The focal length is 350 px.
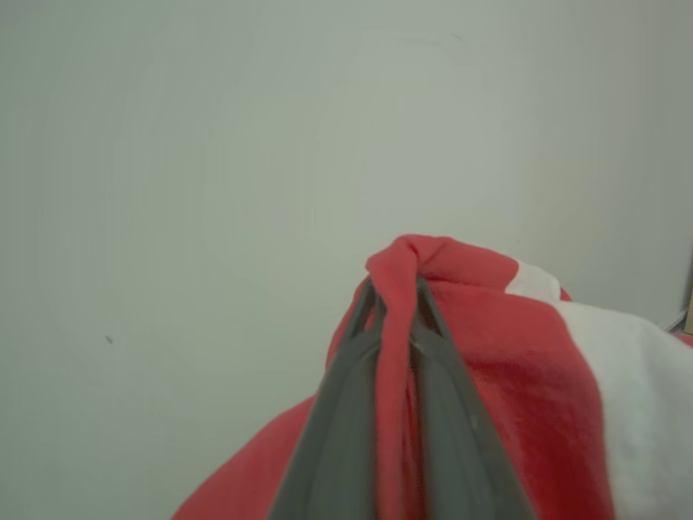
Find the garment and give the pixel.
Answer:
[496,375]

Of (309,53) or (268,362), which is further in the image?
(268,362)

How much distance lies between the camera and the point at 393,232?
0.470 meters

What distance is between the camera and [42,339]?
0.317 metres

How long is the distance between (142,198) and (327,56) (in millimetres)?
237

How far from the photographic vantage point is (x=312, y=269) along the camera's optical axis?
43.2 centimetres

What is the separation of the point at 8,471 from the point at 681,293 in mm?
1413

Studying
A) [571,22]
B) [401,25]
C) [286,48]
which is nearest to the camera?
[286,48]

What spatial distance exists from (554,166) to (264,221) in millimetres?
501

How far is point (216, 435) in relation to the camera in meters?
0.403

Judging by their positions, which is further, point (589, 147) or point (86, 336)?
point (589, 147)

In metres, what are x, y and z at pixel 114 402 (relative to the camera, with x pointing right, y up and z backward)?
(-0.225, -0.139, -0.349)

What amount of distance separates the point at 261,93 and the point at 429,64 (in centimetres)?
21.5

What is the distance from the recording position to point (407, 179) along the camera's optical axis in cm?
46.3

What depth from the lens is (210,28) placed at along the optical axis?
1.091ft

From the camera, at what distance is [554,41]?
51.4 cm

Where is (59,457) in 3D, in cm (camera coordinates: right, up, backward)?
(-27.0, -18.6, -33.2)

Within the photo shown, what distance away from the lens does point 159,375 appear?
0.366 metres
